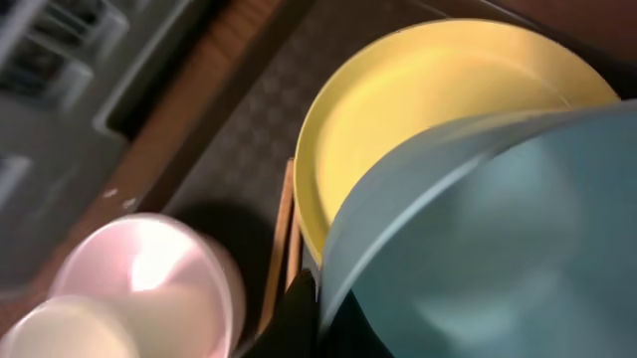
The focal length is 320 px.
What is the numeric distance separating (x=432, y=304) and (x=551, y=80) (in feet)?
0.506

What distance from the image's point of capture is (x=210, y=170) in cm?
23.7

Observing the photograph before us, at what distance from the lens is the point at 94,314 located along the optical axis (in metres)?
0.145

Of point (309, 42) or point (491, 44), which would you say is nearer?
point (491, 44)

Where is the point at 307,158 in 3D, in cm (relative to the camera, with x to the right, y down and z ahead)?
(-0.5, -1.2, 21.3)

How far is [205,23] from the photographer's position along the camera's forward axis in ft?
0.845

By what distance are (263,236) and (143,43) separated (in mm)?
157

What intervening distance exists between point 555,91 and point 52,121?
312 mm

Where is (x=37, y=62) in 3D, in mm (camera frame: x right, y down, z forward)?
(-157, -65, 180)

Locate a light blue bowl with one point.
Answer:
[498,229]

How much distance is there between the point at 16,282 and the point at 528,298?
13.76 inches

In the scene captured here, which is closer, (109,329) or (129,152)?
(109,329)

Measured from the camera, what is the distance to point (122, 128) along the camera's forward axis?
0.254 metres

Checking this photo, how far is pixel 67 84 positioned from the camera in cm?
19.9

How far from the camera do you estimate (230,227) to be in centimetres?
22.8

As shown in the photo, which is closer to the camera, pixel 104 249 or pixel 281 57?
pixel 104 249

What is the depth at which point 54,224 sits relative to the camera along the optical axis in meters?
0.247

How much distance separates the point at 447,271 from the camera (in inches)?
5.38
